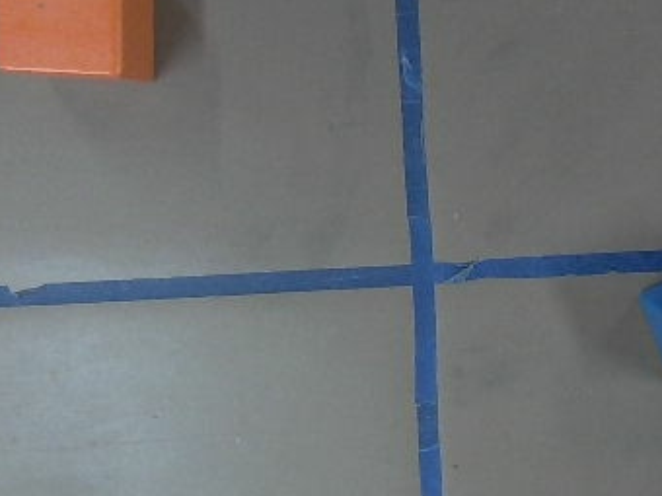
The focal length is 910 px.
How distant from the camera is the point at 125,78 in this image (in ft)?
1.221

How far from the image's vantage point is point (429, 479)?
42.5 cm

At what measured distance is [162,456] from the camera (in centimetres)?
43.4

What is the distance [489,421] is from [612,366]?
2.47 inches

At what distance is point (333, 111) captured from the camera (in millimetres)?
407

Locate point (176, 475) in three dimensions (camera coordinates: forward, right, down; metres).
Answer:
(0.435, -0.074, 0.110)

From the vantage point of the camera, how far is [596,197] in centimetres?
40.3

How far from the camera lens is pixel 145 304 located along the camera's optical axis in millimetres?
424

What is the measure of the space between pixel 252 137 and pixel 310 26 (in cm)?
5.4

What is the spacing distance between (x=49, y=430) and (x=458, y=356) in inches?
7.78

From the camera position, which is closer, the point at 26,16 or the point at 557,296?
the point at 26,16

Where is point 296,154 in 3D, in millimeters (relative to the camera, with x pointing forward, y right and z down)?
(411, -15, -41)

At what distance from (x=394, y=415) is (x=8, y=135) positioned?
0.215 meters

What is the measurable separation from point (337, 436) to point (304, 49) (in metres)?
0.178

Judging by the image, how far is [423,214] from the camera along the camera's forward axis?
410mm

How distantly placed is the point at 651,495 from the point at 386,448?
0.130 m

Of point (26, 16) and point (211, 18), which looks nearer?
point (26, 16)

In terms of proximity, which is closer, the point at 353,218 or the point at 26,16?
the point at 26,16

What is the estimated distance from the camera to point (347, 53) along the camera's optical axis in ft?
1.324

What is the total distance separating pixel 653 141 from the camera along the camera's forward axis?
39.8 centimetres

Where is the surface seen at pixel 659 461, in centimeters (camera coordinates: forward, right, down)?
(41.6, 15.6, 10.2)
